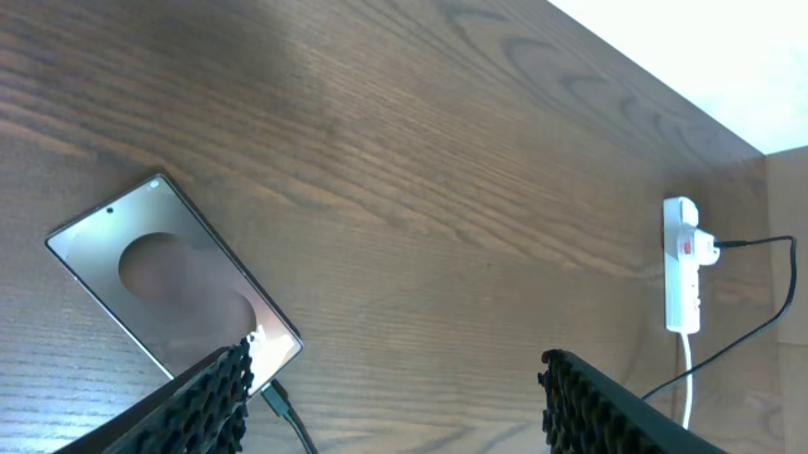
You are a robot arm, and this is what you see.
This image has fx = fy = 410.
What's the z-distance of the phone located at (x=171, y=278) from the camera in mm? A rough figure will do. Just the number. 275
Should you shift left or right to be lined up with the phone located at (x=171, y=278)? left
